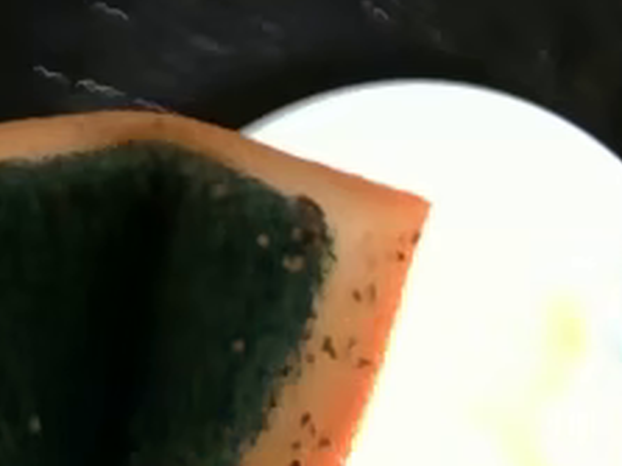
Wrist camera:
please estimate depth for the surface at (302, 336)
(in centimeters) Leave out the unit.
9

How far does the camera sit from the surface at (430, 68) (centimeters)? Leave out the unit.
25

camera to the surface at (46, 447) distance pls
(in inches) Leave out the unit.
3

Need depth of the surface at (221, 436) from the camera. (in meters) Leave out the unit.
0.09

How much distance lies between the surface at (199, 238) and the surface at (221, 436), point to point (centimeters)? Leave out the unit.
2

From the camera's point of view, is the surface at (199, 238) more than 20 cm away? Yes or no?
No

